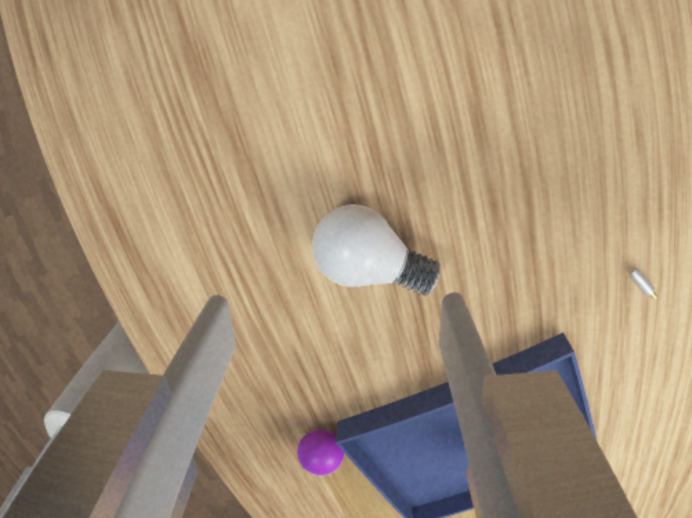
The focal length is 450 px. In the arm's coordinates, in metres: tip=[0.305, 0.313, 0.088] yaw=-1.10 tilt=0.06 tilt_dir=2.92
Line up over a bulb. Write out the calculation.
Bulb: pixel (369, 252)
Going straight down, the gripper lands at: (356, 185)
Error right in the image ≈ 0.009 m
Error up in the image ≈ -0.026 m
Image right, in the arm's axes = (cos(yaw), sin(yaw)) = (cos(-1.10), sin(-1.10)) = (0.454, -0.891)
Image up, in the arm's axes = (-sin(yaw), cos(yaw)) = (0.891, 0.454)
Move = error right * image right + error up * image up = 0.009 * (0.454, -0.891) + (-0.026) * (0.891, 0.454) = (-0.019, -0.020) m
Goal = tip + move = (0.305, 0.313) + (-0.019, -0.020) = (0.286, 0.293) m
Distance to move = sqrt((-0.019)^2 + (-0.020)^2) = 0.028 m
Already lined up (within 0.02 m)? 0.028 >= 0.02, so no
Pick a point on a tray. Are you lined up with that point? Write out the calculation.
Tray: pixel (434, 442)
Going straight down, the gripper lands at: (356, 185)
Error right in the image ≈ 0.069 m
Error up in the image ≈ -0.246 m
Image right, in the arm's axes = (cos(yaw), sin(yaw)) = (cos(-1.10), sin(-1.10)) = (0.454, -0.891)
Image up, in the arm's axes = (-sin(yaw), cos(yaw)) = (0.891, 0.454)
Move = error right * image right + error up * image up = 0.069 * (0.454, -0.891) + (-0.246) * (0.891, 0.454) = (-0.188, -0.173) m
Goal = tip + move = (0.305, 0.313) + (-0.188, -0.173) = (0.117, 0.140) m
Distance to move = sqrt((-0.188)^2 + (-0.173)^2) = 0.255 m
Lined up (within 0.02 m)? 0.255 >= 0.02, so no
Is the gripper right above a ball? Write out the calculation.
Ball: pixel (319, 452)
Going straight down, the gripper lands at: (356, 185)
Error right in the image ≈ -0.035 m
Error up in the image ≈ -0.223 m
Image right, in the arm's axes = (cos(yaw), sin(yaw)) = (cos(-1.10), sin(-1.10)) = (0.454, -0.891)
Image up, in the arm's axes = (-sin(yaw), cos(yaw)) = (0.891, 0.454)
Move = error right * image right + error up * image up = -0.035 * (0.454, -0.891) + (-0.223) * (0.891, 0.454) = (-0.215, -0.070) m
Goal = tip + move = (0.305, 0.313) + (-0.215, -0.070) = (0.090, 0.243) m
Distance to move = sqrt((-0.215)^2 + (-0.070)^2) = 0.226 m
Lined up (within 0.02 m)? 0.226 >= 0.02, so no
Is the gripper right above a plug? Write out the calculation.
Plug: pixel (642, 282)
Going straight down, the gripper lands at: (356, 185)
Error right in the image ≈ 0.227 m
Error up in the image ≈ -0.072 m
Image right, in the arm's axes = (cos(yaw), sin(yaw)) = (cos(-1.10), sin(-1.10)) = (0.454, -0.891)
Image up, in the arm's axes = (-sin(yaw), cos(yaw)) = (0.891, 0.454)
Move = error right * image right + error up * image up = 0.227 * (0.454, -0.891) + (-0.072) * (0.891, 0.454) = (0.039, -0.235) m
Goal = tip + move = (0.305, 0.313) + (0.039, -0.235) = (0.344, 0.078) m
Distance to move = sqrt(0.039^2 + (-0.235)^2) = 0.238 m
Lined up (within 0.02 m)? 0.238 >= 0.02, so no
